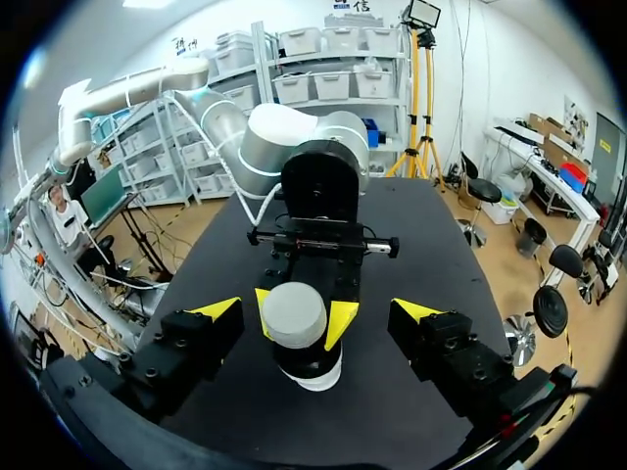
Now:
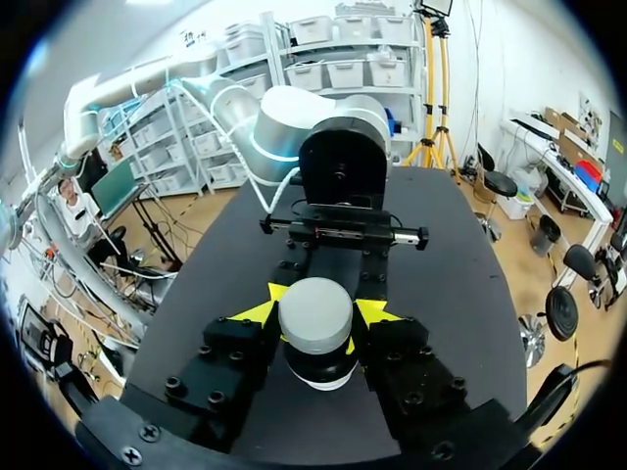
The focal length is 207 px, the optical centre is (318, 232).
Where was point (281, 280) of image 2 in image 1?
[266, 286]
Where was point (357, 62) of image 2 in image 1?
[343, 74]
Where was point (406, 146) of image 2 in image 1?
[390, 156]
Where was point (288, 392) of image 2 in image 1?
[278, 394]
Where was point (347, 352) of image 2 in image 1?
[325, 348]
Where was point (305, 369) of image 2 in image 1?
[292, 367]
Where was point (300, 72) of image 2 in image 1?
[287, 84]
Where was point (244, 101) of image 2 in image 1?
[232, 116]
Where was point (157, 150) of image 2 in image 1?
[145, 159]
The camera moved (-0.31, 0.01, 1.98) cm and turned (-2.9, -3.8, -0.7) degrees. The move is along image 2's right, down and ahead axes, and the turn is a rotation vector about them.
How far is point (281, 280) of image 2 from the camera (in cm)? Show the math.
Same point in image 1: (266, 286)
Lens distortion: small
Without the rotation = (266, 286) rotated by (2.9, 3.8, 0.7) degrees = (280, 274)
Disparity in y = 274 - 280 = -6 px, too small to triangulate
Depth by eye: about 13.9 cm
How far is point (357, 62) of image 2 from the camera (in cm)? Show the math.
Same point in image 1: (343, 74)
Lens distortion: too large to triangulate
Depth by eye: about 110.8 cm
